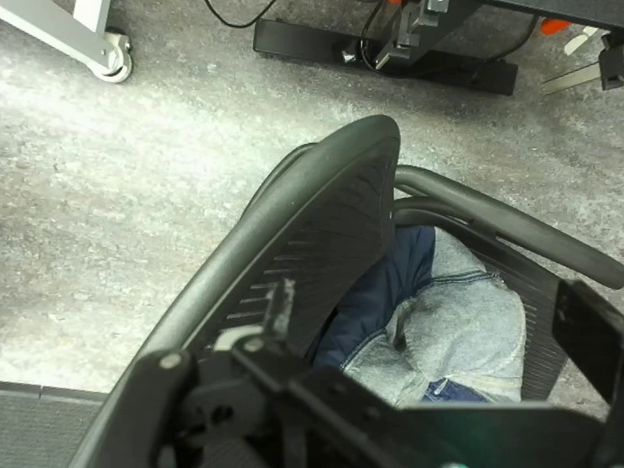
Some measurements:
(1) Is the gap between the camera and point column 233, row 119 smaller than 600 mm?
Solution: no
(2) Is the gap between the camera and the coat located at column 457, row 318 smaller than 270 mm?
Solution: no
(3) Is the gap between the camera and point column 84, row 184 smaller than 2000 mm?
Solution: yes
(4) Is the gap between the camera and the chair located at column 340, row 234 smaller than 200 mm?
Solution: no
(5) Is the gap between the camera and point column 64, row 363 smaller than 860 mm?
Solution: no
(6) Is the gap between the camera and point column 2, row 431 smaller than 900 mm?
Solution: no
